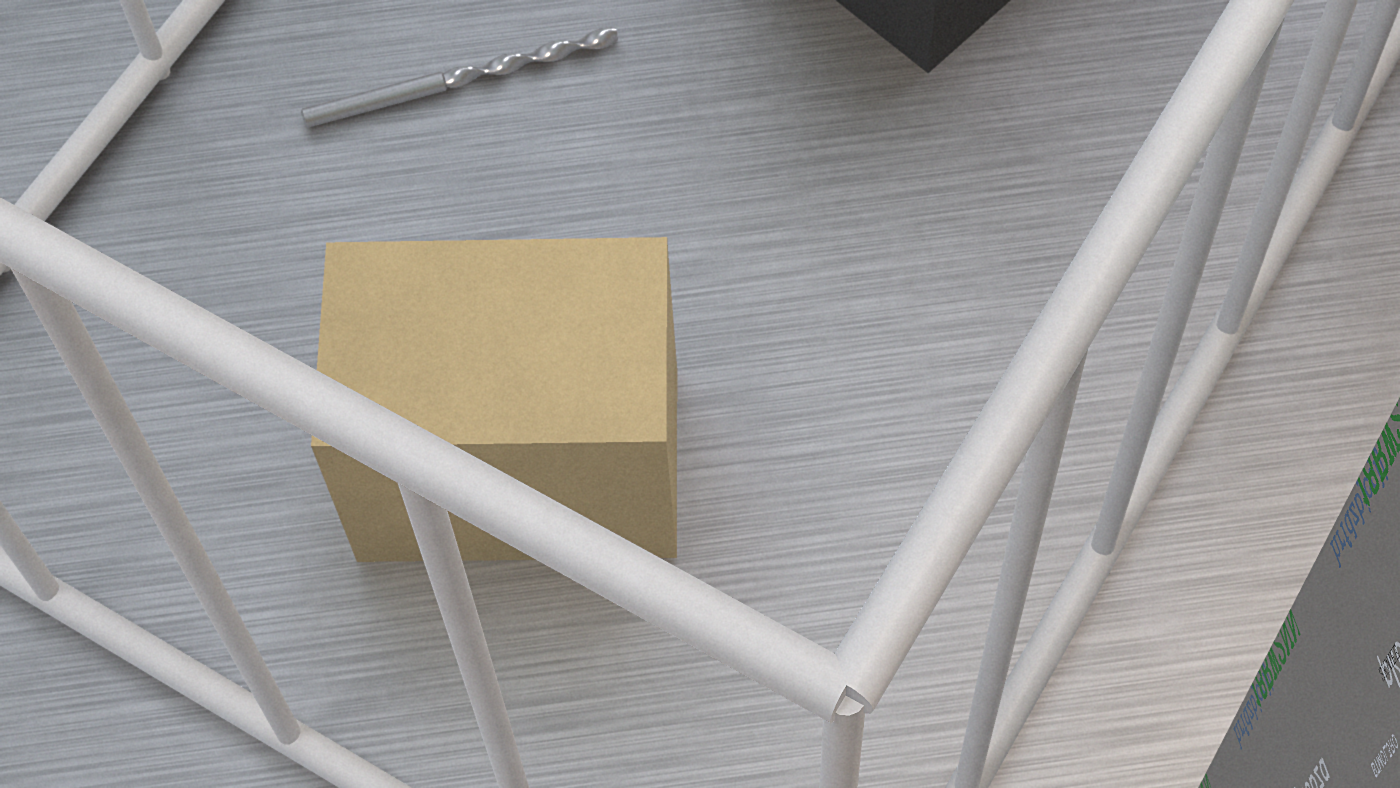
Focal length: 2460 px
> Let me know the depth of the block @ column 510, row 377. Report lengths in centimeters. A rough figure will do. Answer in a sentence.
The block @ column 510, row 377 sits about 36cm away.
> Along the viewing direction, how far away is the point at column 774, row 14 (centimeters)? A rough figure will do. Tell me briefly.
About 44cm.
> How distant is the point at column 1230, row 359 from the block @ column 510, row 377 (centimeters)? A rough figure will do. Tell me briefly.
13cm or so.
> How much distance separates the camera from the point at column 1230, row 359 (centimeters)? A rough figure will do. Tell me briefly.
Approximately 41cm.
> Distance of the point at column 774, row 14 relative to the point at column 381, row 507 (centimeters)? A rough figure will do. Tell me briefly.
Around 12cm, point to point.
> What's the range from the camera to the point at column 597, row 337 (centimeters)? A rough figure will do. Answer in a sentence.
I'd estimate 36cm.
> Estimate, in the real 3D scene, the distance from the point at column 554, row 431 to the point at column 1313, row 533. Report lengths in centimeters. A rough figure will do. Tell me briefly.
Roughly 13cm in a straight line.
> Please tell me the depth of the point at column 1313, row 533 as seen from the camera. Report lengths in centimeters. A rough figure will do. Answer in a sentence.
It's about 39cm away.
